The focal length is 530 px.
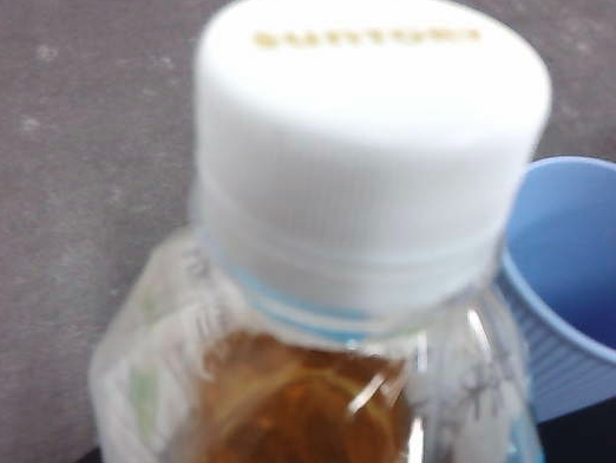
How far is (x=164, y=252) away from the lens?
0.972ft

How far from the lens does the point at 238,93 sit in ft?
1.206

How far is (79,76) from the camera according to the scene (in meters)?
0.376

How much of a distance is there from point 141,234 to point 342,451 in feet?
0.788

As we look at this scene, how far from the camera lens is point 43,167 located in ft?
1.064

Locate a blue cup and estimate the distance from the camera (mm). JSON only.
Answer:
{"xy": [596, 284], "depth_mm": 228}

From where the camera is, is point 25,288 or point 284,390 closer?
point 284,390

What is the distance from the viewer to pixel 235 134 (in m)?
0.350

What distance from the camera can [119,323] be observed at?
0.267 meters

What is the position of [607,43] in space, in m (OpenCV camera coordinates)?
(0.258, -0.162, 0.471)

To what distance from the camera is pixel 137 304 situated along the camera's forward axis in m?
0.273

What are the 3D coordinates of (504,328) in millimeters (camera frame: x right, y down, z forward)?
(79, 39, 216)

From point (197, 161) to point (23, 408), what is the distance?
0.560 ft

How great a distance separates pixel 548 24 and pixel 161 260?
39.8 centimetres

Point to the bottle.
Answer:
(366, 200)

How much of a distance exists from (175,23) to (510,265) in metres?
0.351

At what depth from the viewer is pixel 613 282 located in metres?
0.222

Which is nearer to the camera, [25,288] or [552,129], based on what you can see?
[25,288]

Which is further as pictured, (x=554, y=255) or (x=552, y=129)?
(x=552, y=129)
